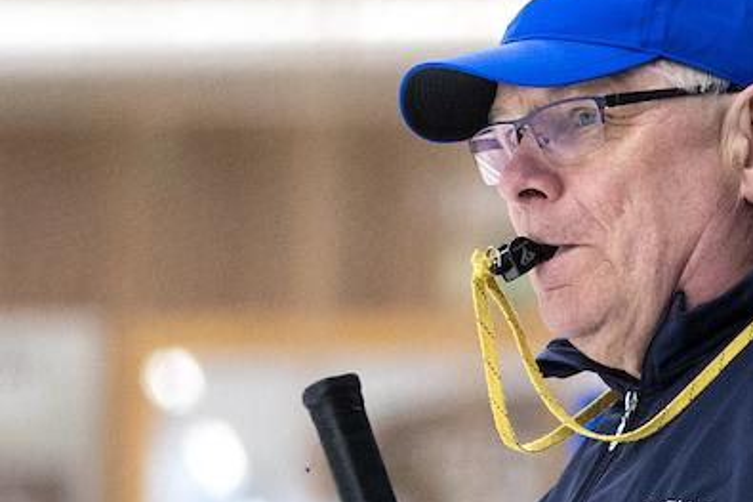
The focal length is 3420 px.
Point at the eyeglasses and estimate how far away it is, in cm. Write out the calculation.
Location: (561, 128)
Edges: (473, 155), (738, 86)
Size in the image = sqrt((738 - 473)^2 + (155 - 86)^2) = 274 px
Actual size ≈ 16.8 cm
Depth = focal length * actual size / size in the image = 3420 * 16.8 / 274 = 209.7 cm
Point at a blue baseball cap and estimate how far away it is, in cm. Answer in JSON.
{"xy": [630, 31], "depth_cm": 208.1}
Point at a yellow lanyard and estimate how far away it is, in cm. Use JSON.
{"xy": [610, 396], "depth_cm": 220.5}
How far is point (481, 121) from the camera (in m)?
2.149
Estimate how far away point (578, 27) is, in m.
2.091
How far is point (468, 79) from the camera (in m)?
2.130
